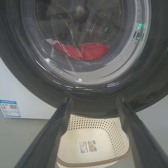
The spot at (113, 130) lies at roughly 53 centimeters from the camera.
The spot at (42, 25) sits 39 centimeters from the camera.
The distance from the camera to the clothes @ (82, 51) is 46 centimeters.
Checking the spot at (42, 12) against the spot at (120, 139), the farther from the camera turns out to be the spot at (120, 139).
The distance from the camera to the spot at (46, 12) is 38 centimeters.
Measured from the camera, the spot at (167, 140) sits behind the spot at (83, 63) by 18 centimeters.
